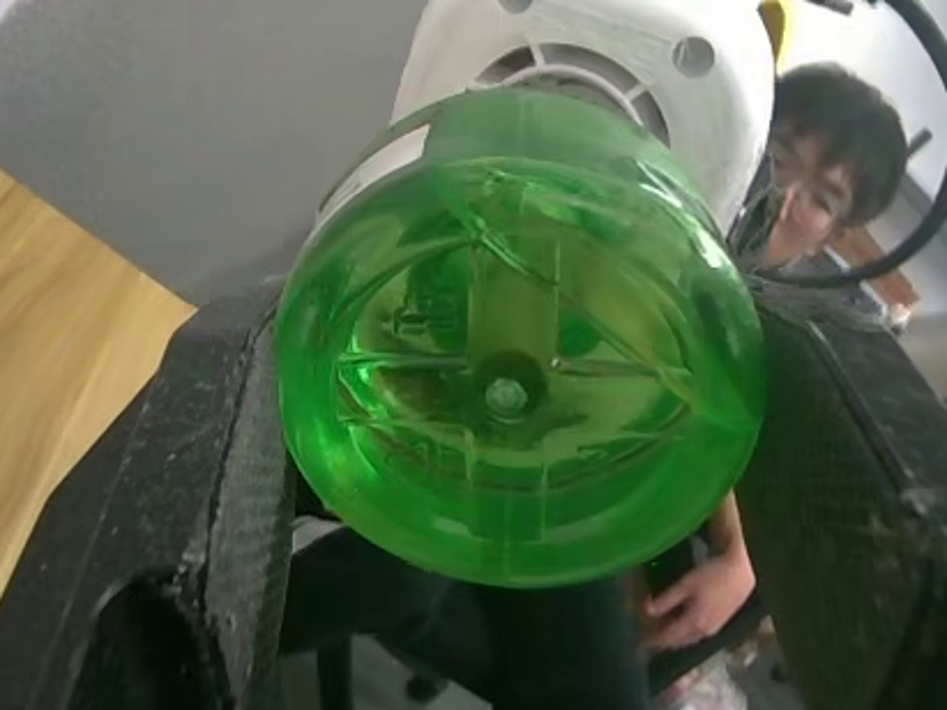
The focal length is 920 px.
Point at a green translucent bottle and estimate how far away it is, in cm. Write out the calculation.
Location: (519, 344)
Edges: (279, 337), (759, 337)
Span in pixels = 759 − 279 = 480 px
Physical span ≈ 4.3 cm
Distance = focal length × physical span ÷ span in pixels = 920 × 4.3 ÷ 480 = 8.2 cm
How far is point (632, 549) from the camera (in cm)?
8.3
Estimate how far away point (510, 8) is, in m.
0.14
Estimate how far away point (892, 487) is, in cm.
6.2
